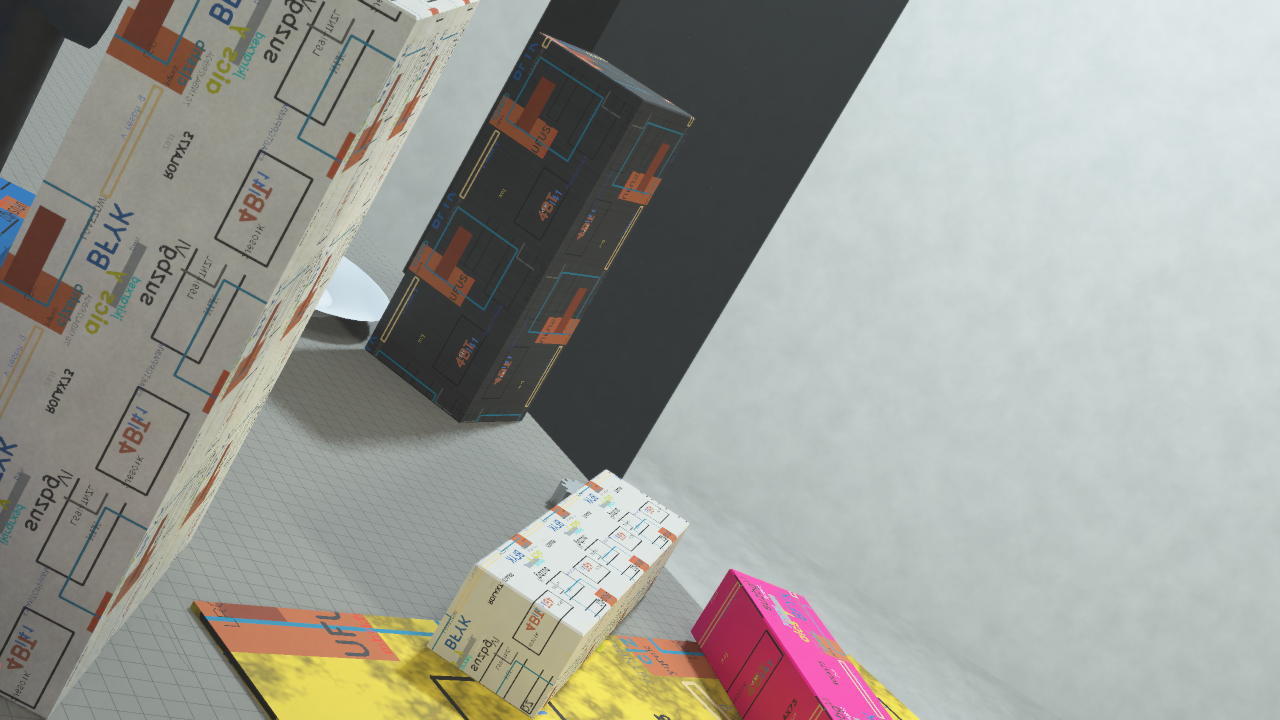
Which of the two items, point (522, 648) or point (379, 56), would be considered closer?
point (379, 56)

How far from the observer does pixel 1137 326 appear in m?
3.13

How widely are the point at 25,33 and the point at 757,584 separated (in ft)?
1.29

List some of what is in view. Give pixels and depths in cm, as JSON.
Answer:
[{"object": "box", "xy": [528, 233], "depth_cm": 88.2}]

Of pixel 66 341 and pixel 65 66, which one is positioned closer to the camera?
pixel 66 341

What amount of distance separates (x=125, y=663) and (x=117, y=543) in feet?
0.25

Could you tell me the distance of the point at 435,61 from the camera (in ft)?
1.75

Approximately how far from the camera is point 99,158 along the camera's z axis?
17.27 inches

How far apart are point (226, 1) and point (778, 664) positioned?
40.6cm

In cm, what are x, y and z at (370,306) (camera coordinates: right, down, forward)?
(-15.2, -3.0, 95.7)

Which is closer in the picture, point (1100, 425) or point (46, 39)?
point (46, 39)

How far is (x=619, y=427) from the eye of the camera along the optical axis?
7.369 ft

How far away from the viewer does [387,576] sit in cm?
68.2

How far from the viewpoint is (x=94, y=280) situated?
44.6cm

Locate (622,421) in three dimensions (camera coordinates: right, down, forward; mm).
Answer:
(-23, 81, 2244)

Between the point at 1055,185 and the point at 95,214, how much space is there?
2849 mm

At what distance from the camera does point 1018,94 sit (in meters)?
3.12

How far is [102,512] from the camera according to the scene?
462 mm
